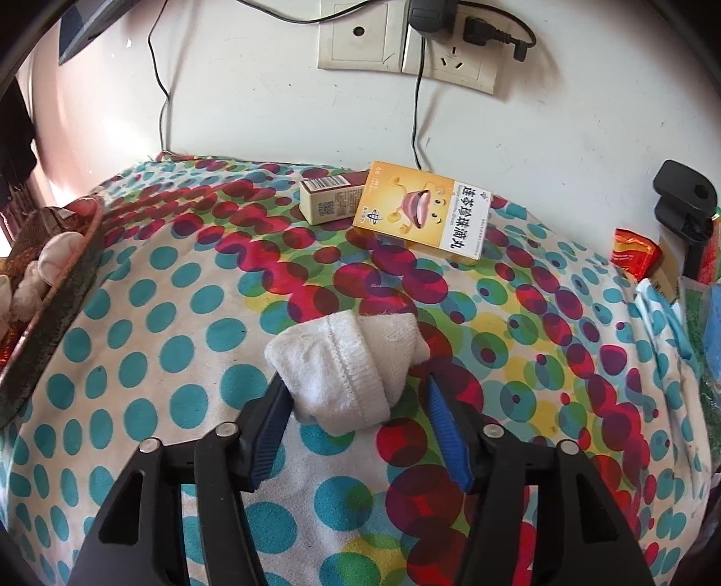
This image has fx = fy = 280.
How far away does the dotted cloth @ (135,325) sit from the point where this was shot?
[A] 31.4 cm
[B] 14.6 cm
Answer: [B] 14.6 cm
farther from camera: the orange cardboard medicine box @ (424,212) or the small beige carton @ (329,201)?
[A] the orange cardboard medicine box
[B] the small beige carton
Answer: [B] the small beige carton
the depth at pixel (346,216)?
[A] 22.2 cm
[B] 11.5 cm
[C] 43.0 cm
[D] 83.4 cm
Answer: [A] 22.2 cm
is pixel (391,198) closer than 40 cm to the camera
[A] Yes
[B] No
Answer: [A] Yes
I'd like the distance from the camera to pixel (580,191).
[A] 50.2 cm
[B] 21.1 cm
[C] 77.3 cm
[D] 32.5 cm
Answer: [B] 21.1 cm
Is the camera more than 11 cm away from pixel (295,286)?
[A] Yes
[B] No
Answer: [A] Yes
